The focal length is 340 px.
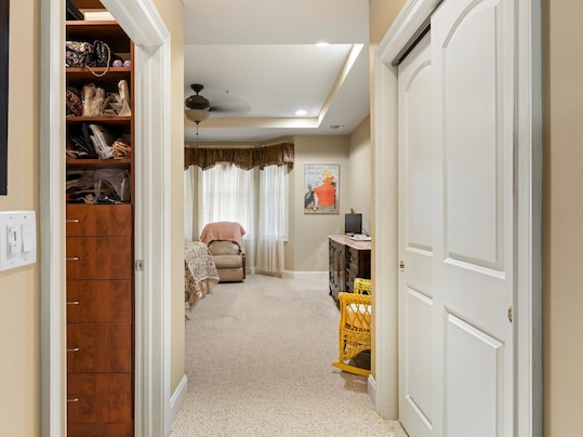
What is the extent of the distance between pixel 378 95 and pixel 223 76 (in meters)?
2.61

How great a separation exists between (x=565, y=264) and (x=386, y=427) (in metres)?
1.49

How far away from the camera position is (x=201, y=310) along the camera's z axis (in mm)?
4035

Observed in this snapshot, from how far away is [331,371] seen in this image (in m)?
2.51

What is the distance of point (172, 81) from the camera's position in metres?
1.88

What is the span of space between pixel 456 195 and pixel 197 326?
2979mm

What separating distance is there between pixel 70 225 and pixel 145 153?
541 mm

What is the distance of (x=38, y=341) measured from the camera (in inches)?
29.1

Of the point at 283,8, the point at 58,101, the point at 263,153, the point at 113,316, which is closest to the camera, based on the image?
the point at 58,101

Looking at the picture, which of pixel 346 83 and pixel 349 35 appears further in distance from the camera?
pixel 346 83

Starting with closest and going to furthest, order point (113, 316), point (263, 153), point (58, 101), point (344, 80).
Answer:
point (58, 101) < point (113, 316) < point (344, 80) < point (263, 153)

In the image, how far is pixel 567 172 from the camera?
810 millimetres

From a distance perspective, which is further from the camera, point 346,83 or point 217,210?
point 217,210

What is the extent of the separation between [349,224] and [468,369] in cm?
409

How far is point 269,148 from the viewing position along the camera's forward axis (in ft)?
21.3

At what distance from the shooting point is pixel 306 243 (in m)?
6.27

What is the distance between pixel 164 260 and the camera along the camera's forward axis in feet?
5.70

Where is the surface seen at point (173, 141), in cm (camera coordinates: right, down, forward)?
(-68, -45, 191)

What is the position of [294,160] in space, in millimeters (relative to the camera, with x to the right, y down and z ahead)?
(50, -1080, 6265)

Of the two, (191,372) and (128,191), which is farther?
(191,372)

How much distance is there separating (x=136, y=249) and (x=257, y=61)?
8.85 feet

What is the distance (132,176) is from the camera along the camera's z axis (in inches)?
66.8

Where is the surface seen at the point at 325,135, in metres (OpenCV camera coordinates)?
(0.61, -1.54, 6.30)
